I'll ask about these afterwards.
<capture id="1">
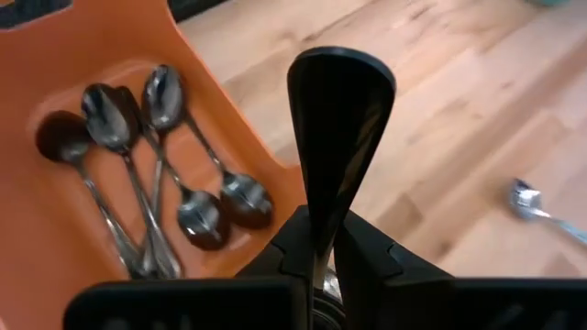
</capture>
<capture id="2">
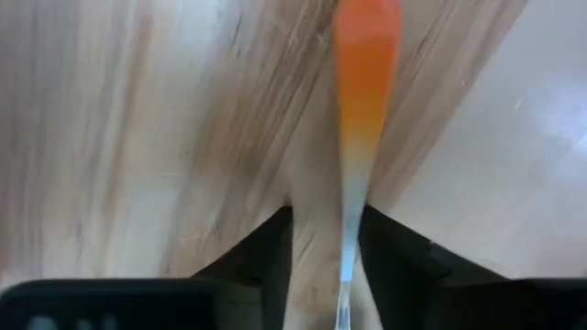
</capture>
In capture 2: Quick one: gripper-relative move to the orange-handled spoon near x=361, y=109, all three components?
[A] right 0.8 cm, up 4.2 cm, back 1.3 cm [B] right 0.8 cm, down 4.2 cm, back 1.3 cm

[A] right 0.8 cm, up 4.2 cm, back 1.3 cm

